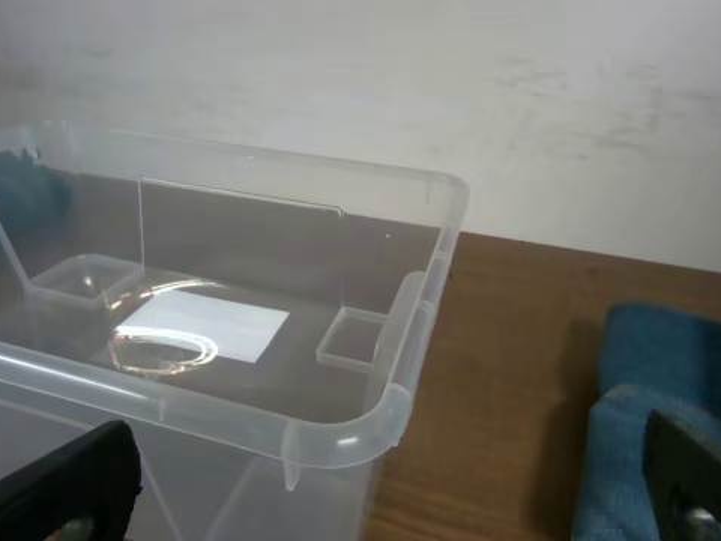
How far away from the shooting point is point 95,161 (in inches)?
17.56

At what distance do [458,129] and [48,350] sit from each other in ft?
1.524

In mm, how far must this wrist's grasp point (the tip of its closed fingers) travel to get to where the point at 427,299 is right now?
128

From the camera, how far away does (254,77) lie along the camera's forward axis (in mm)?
610

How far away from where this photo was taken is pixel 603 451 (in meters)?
0.272

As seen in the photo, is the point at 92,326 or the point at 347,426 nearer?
the point at 347,426

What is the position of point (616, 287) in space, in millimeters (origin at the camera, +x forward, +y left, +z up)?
(513, -274, -18)

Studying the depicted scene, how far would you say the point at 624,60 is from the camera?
495mm

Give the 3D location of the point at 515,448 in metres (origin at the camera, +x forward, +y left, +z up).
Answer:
(0.316, -0.102, -0.116)

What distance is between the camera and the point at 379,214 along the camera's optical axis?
0.395 meters

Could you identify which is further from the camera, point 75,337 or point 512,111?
point 512,111

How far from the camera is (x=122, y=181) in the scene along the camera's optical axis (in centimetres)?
44.9

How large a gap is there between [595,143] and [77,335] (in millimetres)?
546

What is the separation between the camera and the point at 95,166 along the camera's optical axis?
0.448 m

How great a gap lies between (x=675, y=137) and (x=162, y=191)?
1.731 feet

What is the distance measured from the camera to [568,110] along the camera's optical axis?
0.530 metres

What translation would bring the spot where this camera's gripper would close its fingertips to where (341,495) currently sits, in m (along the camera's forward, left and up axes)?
(0.078, 0.008, -0.045)

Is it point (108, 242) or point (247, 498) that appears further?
point (108, 242)

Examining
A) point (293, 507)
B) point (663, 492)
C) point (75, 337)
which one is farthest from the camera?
point (75, 337)

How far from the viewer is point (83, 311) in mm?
420

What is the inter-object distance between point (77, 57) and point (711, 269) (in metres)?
0.856

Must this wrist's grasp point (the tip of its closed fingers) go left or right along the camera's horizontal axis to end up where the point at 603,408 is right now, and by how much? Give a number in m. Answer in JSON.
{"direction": "right", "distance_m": 0.150}

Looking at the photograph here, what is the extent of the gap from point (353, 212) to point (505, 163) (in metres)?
0.260

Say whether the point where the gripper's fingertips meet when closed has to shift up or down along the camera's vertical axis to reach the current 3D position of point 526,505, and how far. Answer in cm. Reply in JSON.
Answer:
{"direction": "down", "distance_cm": 10.2}

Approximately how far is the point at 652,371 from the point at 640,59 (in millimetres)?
346

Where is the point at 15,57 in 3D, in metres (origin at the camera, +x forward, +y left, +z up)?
(0.689, 0.486, 0.300)

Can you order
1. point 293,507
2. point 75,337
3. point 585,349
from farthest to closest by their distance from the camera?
point 585,349 > point 75,337 > point 293,507
